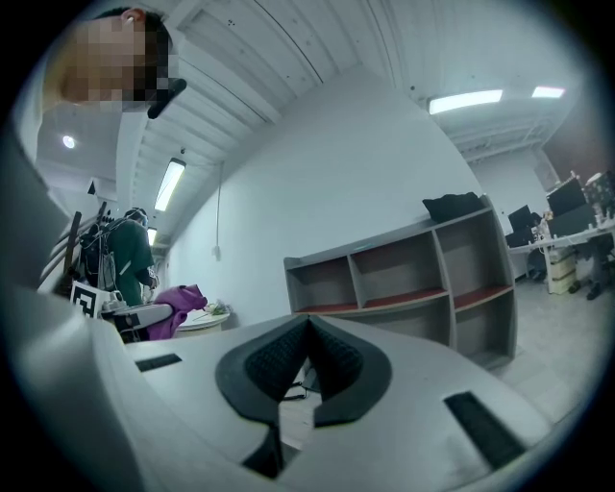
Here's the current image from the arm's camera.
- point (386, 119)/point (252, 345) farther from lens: point (386, 119)
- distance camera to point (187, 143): 1260 millimeters
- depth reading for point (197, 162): 1569 millimeters
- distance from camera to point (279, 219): 949 millimeters
